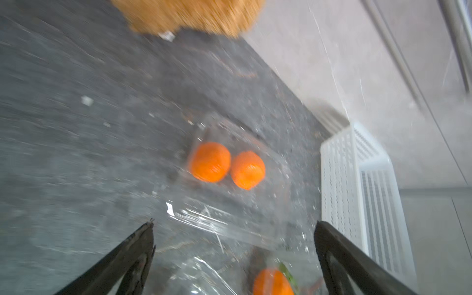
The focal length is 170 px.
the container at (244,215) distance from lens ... 11 inches
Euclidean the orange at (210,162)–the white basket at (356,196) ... 13 inches
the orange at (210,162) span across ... 2 inches
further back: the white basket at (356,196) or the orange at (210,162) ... the white basket
